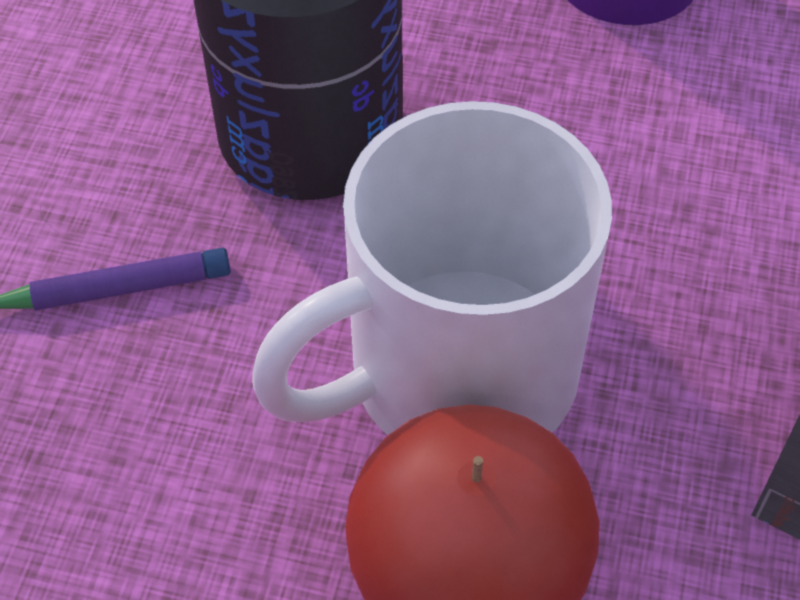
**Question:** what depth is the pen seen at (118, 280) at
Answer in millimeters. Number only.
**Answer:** 471

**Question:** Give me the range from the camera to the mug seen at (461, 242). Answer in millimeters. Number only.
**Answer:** 465

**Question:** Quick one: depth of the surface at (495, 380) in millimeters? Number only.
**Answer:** 399

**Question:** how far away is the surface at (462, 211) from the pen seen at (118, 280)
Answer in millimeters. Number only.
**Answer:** 119

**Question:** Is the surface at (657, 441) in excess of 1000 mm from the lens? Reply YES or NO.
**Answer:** NO.

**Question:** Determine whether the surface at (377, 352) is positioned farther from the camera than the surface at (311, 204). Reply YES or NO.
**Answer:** NO.

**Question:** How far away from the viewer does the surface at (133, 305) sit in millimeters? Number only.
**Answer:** 477

